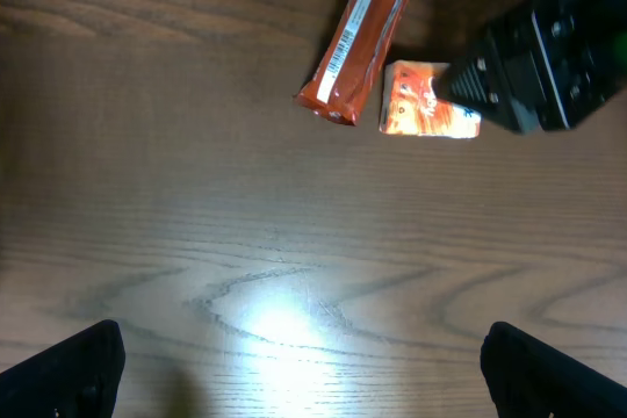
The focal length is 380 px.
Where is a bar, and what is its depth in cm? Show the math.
Location: (351, 58)
Edge pixels: (331, 42), (381, 67)
Apparent size = √((381 − 331)² + (67 − 42)²) = 56 px
Real size ≈ 4.1 cm
Distance = focal length × real size ÷ apparent size = 380 × 4.1 ÷ 56 = 27.8 cm
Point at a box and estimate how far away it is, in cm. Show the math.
Location: (420, 102)
Edge pixels: (429, 135), (434, 62)
Apparent size = √((434 − 429)² + (135 − 62)²) = 73 px
Real size ≈ 5.3 cm
Distance = focal length × real size ÷ apparent size = 380 × 5.3 ÷ 73 = 27.6 cm
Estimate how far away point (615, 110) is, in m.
0.32
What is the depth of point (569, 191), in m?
0.33
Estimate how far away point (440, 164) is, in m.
0.32
